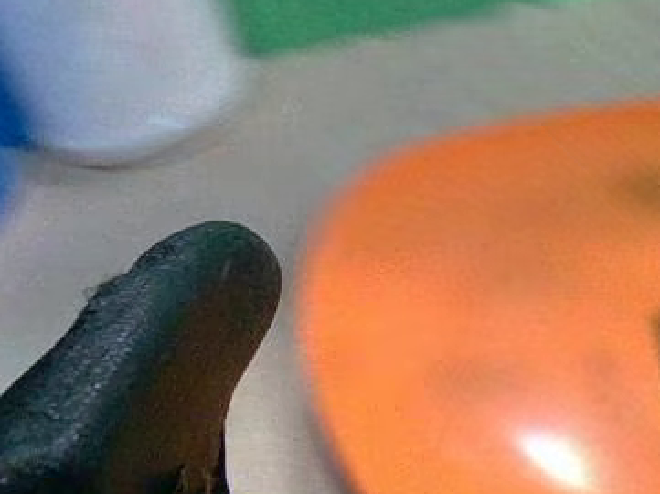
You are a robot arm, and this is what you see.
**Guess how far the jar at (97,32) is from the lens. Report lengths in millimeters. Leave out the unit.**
340

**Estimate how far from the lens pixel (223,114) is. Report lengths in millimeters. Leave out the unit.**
393

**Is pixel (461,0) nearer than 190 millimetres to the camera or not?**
No.

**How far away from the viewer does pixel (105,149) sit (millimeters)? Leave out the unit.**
376

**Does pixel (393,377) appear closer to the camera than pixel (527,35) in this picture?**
Yes.

